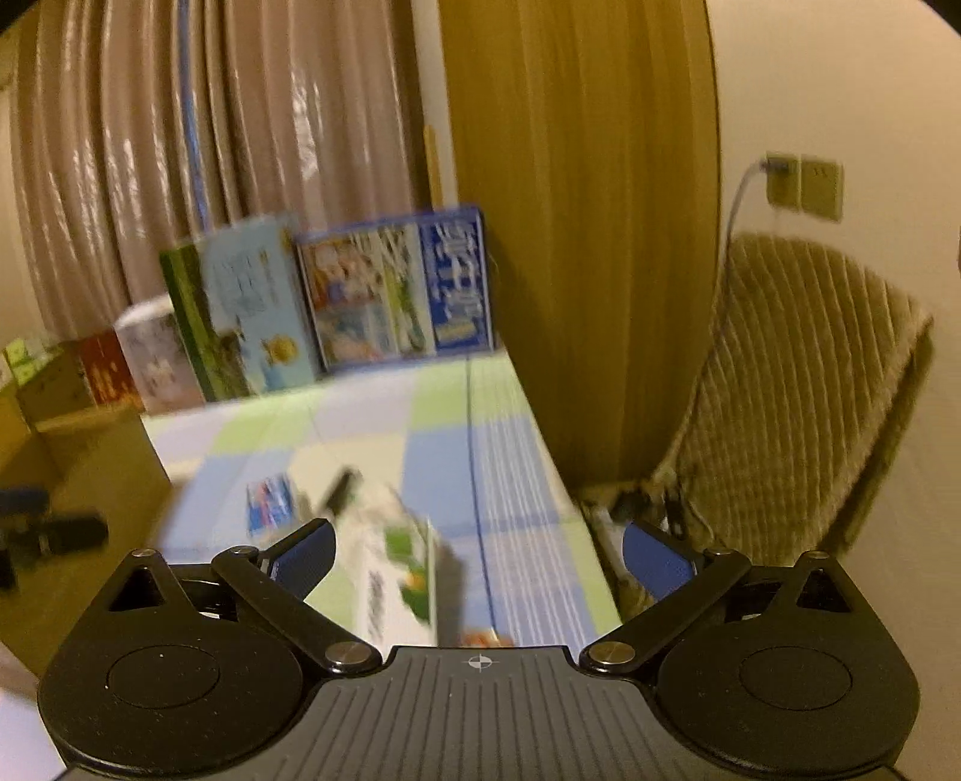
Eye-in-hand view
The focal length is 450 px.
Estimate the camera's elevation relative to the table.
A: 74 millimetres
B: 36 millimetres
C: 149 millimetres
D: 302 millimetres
D
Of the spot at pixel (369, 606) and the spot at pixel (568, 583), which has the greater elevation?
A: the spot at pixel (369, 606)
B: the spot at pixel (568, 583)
A
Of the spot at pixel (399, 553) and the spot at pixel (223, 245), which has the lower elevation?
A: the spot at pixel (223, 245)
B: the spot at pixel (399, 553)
B
